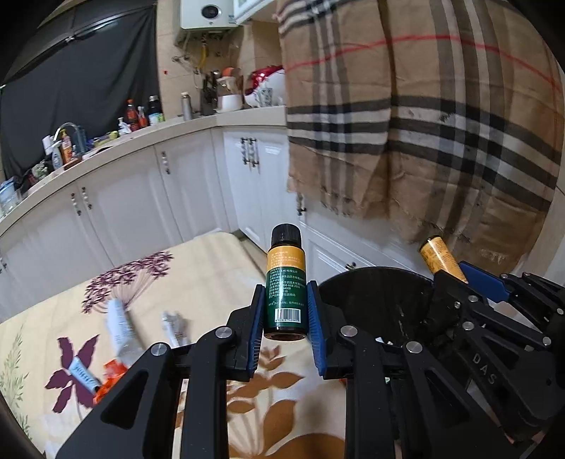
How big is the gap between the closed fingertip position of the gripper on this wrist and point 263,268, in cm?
98.7

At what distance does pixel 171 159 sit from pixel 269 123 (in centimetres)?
57.7

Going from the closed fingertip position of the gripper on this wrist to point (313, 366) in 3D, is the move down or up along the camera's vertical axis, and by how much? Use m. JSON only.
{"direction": "down", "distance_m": 0.071}

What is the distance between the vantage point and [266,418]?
0.387ft

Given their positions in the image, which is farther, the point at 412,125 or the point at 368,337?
the point at 412,125

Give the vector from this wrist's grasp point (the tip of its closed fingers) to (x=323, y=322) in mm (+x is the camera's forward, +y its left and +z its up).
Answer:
(-44, -16, -2)

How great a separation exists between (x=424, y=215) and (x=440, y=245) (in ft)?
0.639

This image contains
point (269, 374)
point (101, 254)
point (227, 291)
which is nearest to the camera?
point (269, 374)

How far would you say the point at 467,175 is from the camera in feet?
0.733

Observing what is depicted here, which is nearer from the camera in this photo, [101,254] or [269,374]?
[269,374]

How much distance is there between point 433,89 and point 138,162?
108.0cm

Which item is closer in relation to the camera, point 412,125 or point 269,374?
point 269,374

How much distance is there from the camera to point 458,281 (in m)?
0.113

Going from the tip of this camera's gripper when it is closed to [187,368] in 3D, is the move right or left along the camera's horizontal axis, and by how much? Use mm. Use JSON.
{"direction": "left", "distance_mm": 37}

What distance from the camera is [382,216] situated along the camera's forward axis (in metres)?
0.412

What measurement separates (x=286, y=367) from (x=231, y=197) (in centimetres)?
113.9

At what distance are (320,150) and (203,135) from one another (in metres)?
0.754

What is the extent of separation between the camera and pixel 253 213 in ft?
3.436

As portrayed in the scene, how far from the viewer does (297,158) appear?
538mm

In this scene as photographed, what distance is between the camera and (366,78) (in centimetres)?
28.0

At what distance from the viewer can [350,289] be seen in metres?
0.344

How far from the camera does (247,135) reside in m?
0.797

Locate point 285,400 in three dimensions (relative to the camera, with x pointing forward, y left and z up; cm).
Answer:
(13.0, 0.0, -12.4)

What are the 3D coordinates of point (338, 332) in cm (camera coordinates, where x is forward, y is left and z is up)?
(7.8, -2.1, -3.8)

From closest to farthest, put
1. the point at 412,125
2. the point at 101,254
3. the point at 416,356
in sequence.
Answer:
the point at 416,356 → the point at 412,125 → the point at 101,254

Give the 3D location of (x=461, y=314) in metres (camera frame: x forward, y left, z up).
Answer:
(0.092, -0.106, -0.047)

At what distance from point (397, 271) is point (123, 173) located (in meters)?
1.093
